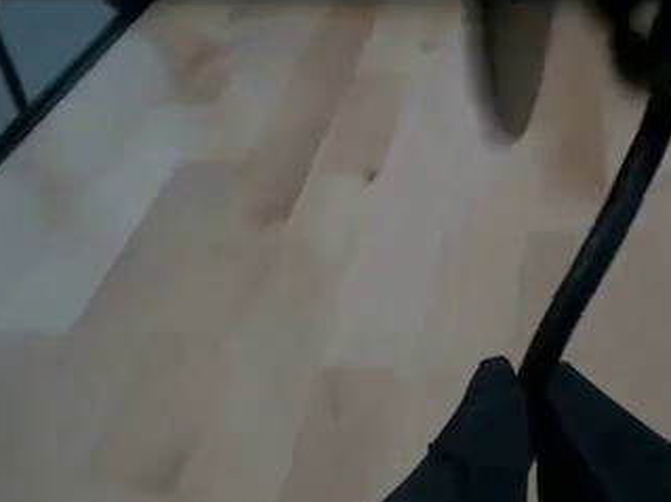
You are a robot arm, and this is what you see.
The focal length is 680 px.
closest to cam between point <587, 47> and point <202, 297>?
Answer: Point <202, 297>.
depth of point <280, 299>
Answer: Approx. 34.3 centimetres.
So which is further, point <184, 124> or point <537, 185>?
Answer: Point <184, 124>.
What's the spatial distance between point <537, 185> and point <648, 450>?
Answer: Approx. 31.6 centimetres.
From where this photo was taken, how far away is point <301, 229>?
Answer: Approx. 37.7 centimetres.
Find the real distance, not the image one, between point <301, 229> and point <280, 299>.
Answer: Approx. 4.9 centimetres.
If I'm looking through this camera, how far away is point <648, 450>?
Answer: Approx. 6.7 centimetres.
